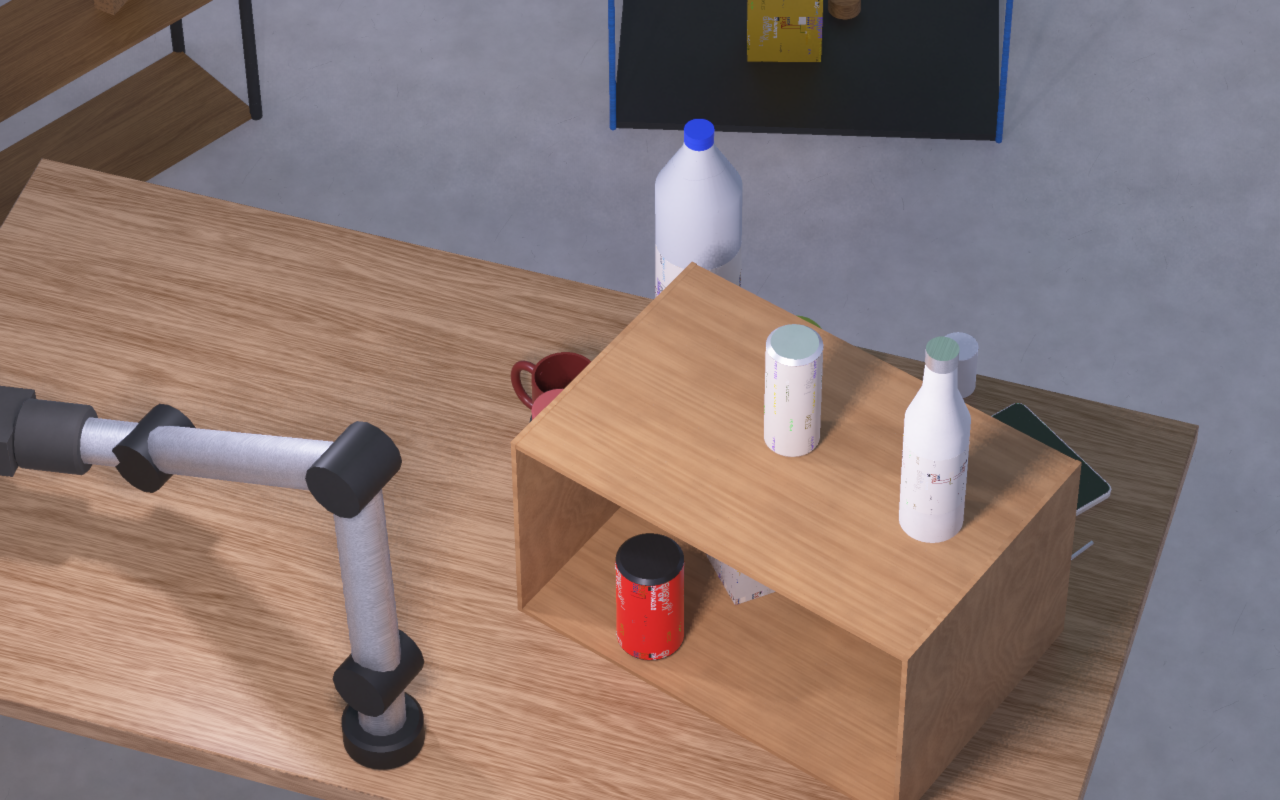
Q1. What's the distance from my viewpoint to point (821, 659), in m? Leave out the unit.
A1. 4.16

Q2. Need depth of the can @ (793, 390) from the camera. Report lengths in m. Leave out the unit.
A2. 3.94

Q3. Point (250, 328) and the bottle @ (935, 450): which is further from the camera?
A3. point (250, 328)

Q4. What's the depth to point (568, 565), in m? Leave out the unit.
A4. 4.24

